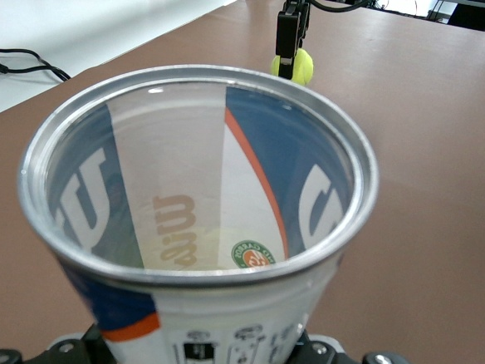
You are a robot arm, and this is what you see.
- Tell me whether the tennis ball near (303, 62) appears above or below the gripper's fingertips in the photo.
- above
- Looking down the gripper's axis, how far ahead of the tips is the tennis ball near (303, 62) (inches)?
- 14 in
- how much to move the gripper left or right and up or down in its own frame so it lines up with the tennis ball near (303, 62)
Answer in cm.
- right 13 cm, up 25 cm
